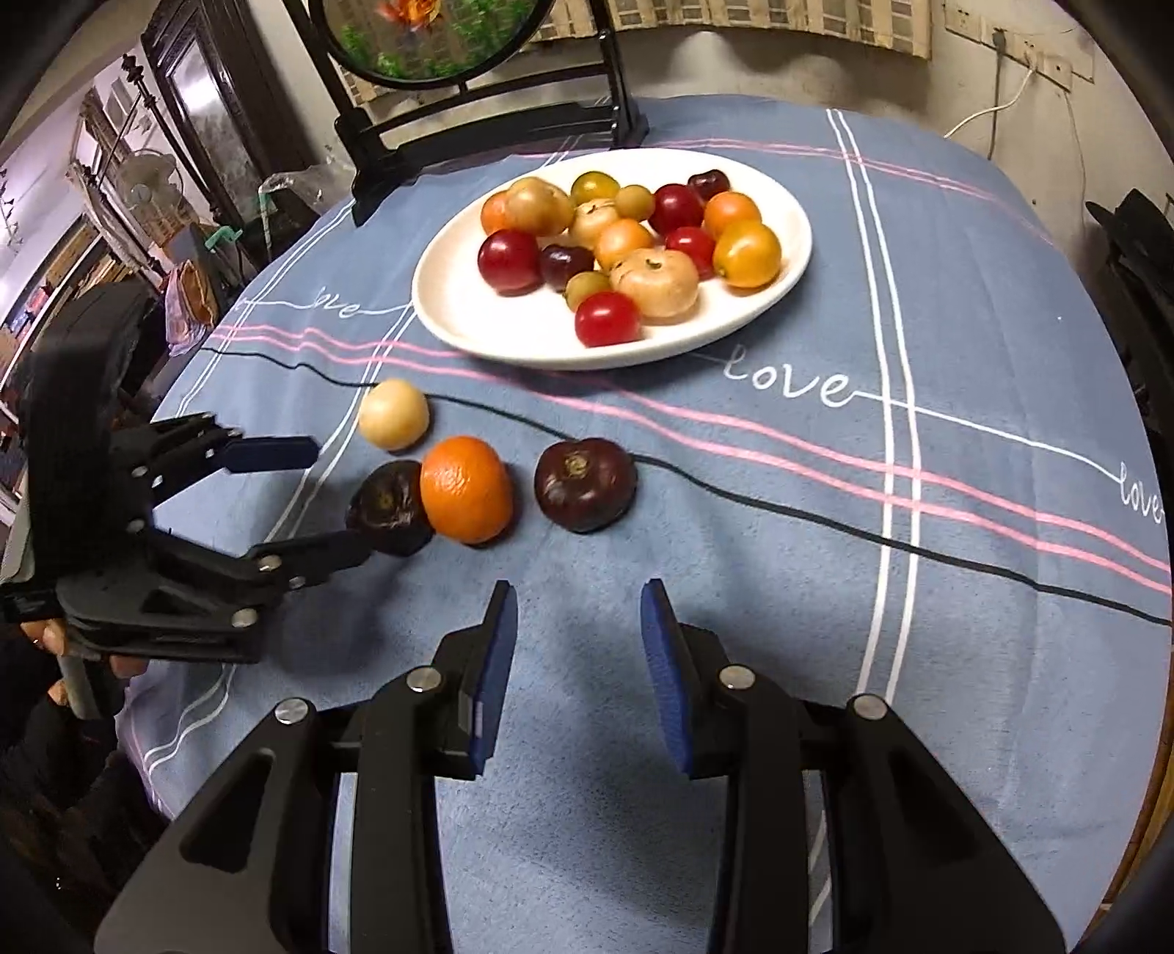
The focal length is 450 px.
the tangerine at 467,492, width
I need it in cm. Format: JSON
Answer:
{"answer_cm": 3.7}
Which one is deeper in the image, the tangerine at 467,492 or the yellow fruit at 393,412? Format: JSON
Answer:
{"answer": "yellow fruit"}
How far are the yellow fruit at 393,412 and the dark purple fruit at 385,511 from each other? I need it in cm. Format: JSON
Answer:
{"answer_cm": 5.5}
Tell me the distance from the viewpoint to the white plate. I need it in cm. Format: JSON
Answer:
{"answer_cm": 24.9}
